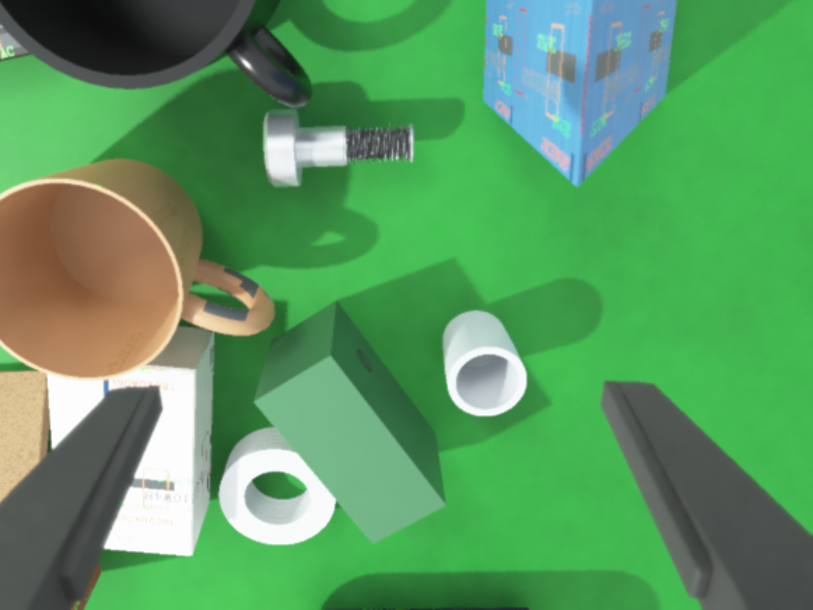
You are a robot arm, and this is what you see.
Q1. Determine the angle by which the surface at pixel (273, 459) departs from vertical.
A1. 90°

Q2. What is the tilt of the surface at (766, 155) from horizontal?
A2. 0°

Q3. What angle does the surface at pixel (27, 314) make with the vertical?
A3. 6°

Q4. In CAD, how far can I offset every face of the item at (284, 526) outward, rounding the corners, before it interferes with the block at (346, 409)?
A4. 1.2 centimeters

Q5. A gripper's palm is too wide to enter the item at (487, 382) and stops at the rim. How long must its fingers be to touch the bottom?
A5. 3.5 centimeters

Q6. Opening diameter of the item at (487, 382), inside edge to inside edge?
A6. 2.6 centimeters

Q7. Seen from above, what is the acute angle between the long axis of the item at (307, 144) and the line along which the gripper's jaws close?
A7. 1°

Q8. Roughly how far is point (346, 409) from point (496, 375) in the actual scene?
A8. 7.6 centimeters

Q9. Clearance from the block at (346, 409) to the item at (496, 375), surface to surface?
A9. 2.6 centimeters

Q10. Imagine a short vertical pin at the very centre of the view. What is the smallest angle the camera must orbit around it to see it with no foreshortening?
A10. 66°

